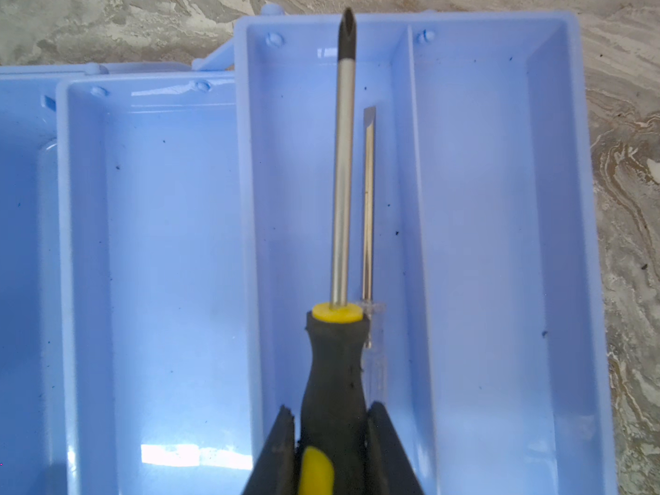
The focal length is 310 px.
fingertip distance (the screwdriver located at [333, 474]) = 22 millimeters.
